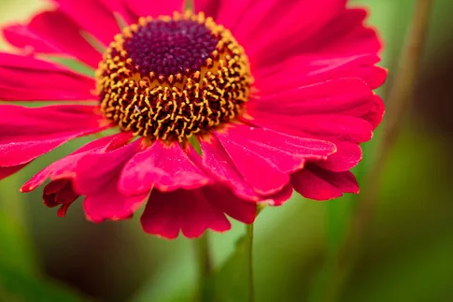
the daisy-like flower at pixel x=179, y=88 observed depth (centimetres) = 12.8
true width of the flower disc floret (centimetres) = 1.8
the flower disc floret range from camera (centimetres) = 12.8
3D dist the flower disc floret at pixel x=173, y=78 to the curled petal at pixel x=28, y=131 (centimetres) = 1.9
